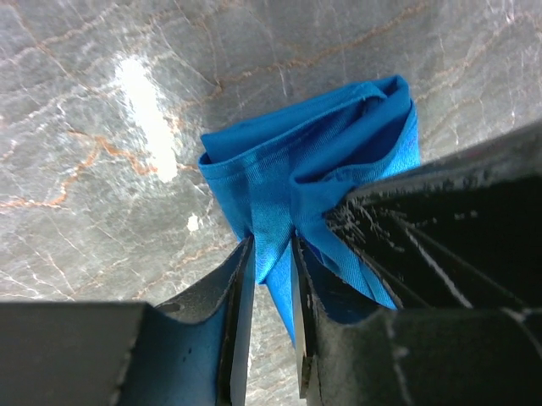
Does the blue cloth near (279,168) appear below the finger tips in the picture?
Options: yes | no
no
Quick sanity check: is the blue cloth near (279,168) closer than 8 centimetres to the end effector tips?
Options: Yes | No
Yes
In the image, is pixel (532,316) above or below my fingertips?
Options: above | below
below
